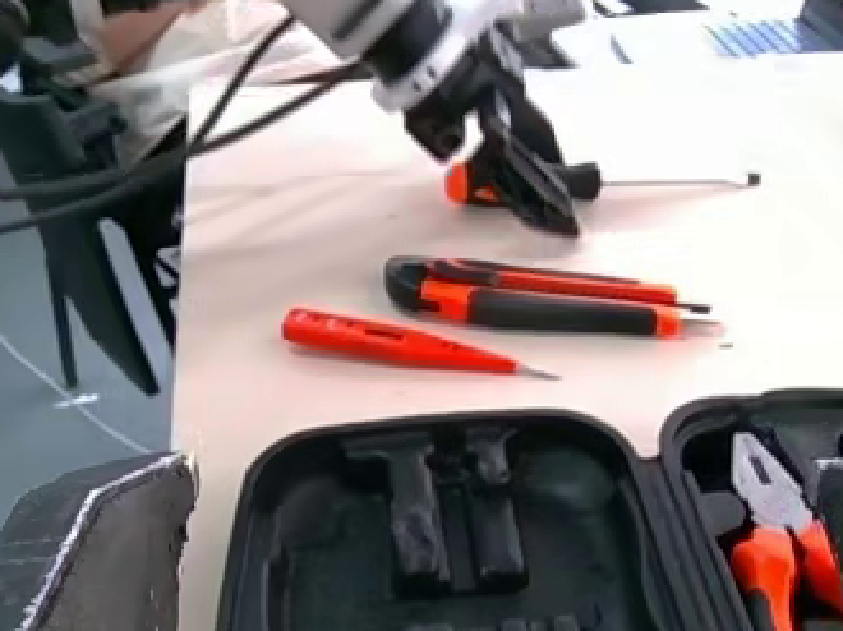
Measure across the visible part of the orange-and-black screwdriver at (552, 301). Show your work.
Physical size ≈ 14.9 cm
Edges: (385, 282), (710, 320)
Apparent size = √((710 − 385)² + (320 − 282)²) = 327 px
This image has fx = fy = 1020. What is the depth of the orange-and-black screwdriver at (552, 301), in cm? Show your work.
Depth = focal length × physical size ÷ apparent size = 1020 × 14.9 ÷ 327 = 46.5 cm
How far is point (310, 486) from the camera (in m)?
0.365
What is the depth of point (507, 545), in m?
0.341
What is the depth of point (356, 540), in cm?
35.4
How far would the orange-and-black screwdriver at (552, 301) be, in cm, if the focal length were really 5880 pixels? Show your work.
Depth = focal length × physical size ÷ apparent size = 5880 × 14.9 ÷ 327 = 267.9 cm
